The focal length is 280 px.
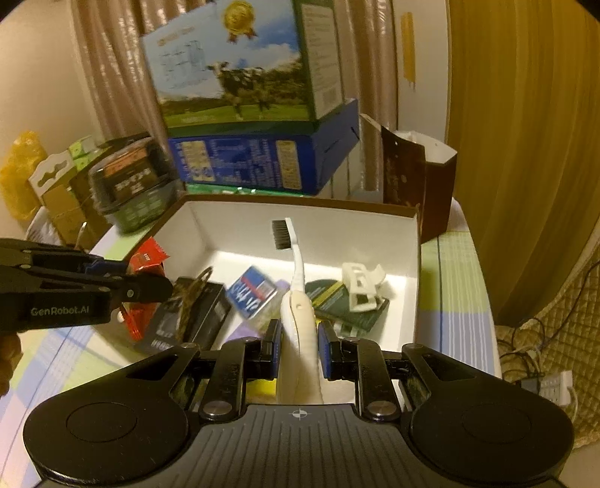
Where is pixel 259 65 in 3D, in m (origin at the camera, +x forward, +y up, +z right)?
(0.274, 0.229, -0.047)

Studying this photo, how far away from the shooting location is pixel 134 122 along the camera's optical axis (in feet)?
4.51

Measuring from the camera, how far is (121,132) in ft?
4.77

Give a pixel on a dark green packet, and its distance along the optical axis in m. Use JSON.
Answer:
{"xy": [338, 304], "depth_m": 0.330}

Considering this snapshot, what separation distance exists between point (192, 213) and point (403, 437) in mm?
442

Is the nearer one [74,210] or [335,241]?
[335,241]

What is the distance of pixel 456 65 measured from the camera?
0.34 meters

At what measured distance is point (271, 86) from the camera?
0.957ft

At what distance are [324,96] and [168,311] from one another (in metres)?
0.34

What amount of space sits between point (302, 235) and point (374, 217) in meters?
0.11

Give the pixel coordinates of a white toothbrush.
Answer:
(296, 285)

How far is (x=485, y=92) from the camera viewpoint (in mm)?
348

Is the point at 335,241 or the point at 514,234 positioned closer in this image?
the point at 335,241

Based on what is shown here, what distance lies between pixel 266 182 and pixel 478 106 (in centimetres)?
40.6

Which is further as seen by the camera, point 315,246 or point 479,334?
point 315,246

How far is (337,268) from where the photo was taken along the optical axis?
411mm

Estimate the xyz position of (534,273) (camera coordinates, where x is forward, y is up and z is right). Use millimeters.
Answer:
(580, -42, 666)

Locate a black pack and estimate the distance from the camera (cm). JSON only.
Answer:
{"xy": [203, 315], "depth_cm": 33.1}

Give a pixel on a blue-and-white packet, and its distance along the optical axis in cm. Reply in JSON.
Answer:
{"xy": [253, 291], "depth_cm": 33.2}

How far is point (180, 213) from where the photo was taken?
0.41m

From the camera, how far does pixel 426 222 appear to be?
1.316 ft
